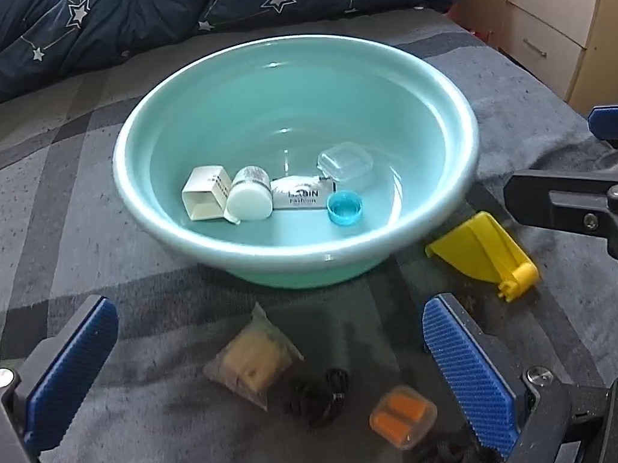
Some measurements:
The position of the card at (304, 193), relative to the teal basin at (298, 250) in the camera's left/right, up/down and forward/back directions, is 18 mm right, 26 mm up and 154 mm forward.
from the camera's view, the blue cap at (345, 209) is, relative to the white jar, on the right.
If the white box at (205, 191) were picked up and set down at the orange case at (400, 416), it would have traveled across the image to the right.
Vertical direction in the photo, the orange case at (400, 416) to the white jar: up.
the depth move for the white jar to reach the teal basin at (298, 250), relative to the camera, is closer
Pushing the card to the orange case at (400, 416) moves it, in depth from the camera, closer
